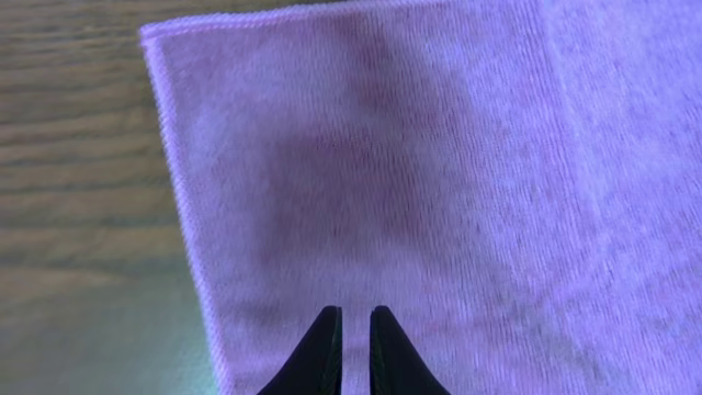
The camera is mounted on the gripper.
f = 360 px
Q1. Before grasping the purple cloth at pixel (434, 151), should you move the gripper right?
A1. yes

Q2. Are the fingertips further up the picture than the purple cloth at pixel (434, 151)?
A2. no

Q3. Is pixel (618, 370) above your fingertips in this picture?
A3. no

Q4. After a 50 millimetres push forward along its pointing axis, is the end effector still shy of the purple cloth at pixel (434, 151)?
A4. yes

